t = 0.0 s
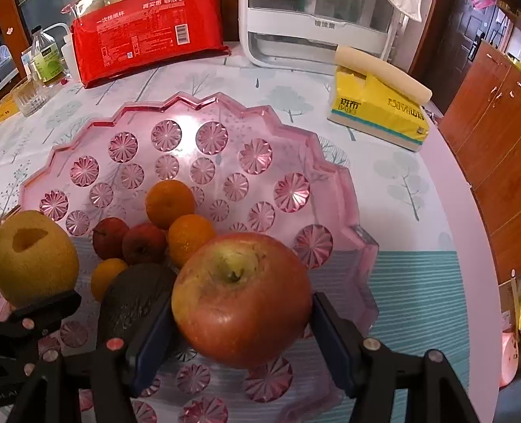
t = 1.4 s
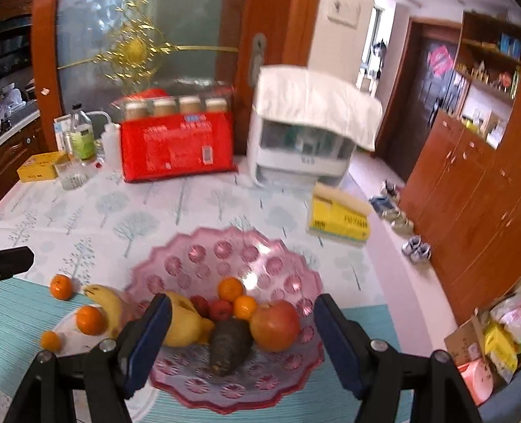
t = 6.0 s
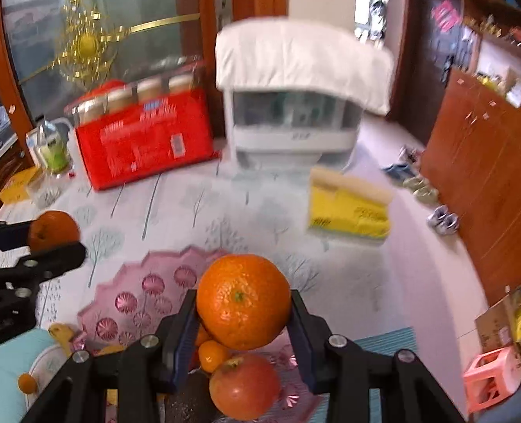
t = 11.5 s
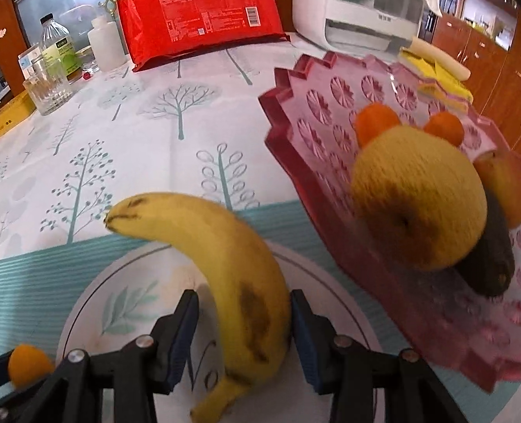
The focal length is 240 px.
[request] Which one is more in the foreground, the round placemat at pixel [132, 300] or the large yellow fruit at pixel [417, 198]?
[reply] large yellow fruit
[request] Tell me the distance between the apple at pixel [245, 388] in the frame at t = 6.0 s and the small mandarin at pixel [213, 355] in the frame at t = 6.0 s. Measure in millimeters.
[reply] 62
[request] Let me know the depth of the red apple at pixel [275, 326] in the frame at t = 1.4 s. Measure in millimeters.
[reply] 259
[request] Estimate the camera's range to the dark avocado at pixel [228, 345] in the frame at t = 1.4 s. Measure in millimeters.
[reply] 248
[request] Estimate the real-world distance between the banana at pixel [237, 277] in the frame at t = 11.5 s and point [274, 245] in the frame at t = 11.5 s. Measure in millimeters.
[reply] 48
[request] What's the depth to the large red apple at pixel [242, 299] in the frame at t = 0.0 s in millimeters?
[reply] 84
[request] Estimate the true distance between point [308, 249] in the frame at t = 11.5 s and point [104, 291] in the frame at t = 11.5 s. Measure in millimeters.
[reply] 132
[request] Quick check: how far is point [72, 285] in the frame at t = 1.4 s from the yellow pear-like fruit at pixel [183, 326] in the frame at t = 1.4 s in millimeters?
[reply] 236
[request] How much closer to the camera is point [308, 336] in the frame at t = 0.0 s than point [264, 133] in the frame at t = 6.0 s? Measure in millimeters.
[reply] 277
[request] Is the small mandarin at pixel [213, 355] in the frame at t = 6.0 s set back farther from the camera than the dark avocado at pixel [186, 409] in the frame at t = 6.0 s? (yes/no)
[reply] Yes
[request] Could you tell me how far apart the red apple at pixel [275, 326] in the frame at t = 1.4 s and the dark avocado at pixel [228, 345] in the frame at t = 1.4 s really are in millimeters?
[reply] 61
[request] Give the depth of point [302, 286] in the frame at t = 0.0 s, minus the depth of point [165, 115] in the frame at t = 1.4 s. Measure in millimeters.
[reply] -415
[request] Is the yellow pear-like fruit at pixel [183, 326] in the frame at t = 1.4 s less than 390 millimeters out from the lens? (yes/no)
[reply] Yes
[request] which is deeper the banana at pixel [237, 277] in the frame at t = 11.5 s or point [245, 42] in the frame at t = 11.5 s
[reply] point [245, 42] in the frame at t = 11.5 s
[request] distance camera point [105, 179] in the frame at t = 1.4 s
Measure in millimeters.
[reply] 545
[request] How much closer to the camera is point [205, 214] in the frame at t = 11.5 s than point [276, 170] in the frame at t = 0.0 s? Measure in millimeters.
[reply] 60
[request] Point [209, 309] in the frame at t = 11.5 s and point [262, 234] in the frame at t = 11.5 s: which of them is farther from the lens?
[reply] point [262, 234] in the frame at t = 11.5 s
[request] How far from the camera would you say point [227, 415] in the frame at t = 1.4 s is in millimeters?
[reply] 218
